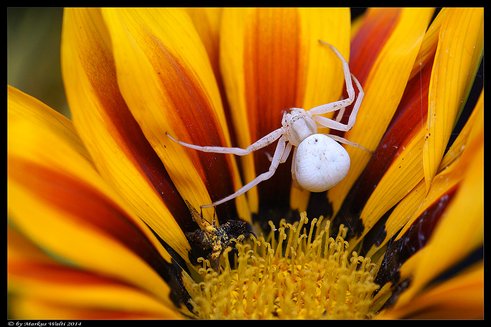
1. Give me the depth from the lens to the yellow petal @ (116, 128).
about 0.052 m
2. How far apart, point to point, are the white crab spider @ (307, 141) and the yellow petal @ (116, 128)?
about 0.021 m
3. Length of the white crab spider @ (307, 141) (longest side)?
about 0.022 m
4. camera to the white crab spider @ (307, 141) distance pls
about 0.060 m
